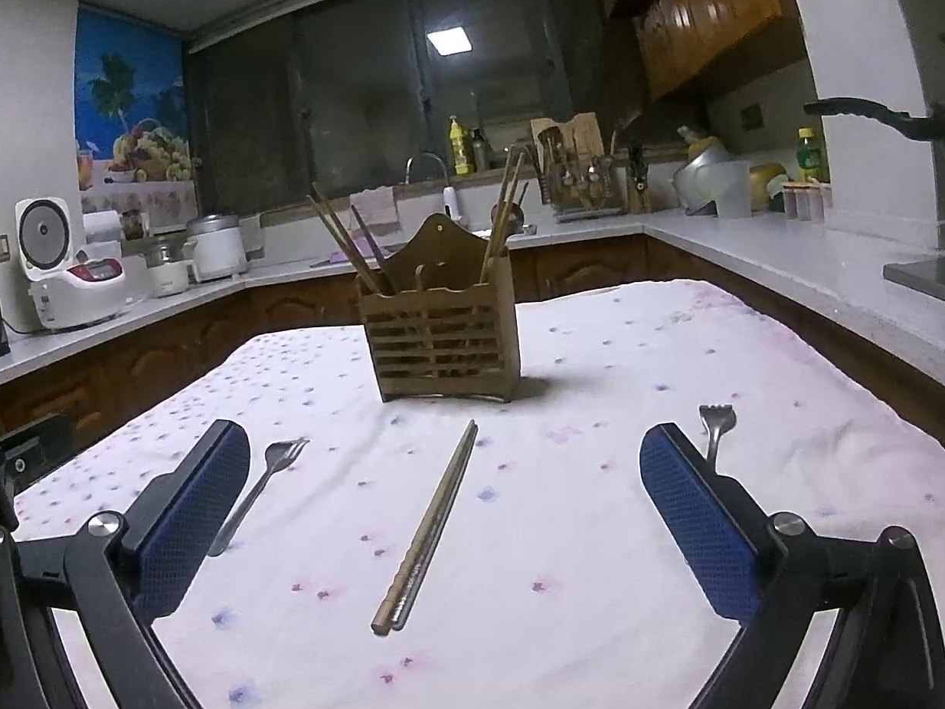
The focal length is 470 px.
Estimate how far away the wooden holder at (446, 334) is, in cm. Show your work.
Real span ≈ 18.8 cm
Edges: (428, 216), (445, 394)
Span in pixels = √((445 − 428)² + (394 − 216)²) = 179 px
Distance = focal length × real span / span in pixels = 470 × 18.8 / 179 = 49.4 cm
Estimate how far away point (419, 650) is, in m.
0.171
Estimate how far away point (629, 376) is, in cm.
43.5
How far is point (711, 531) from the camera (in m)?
0.071
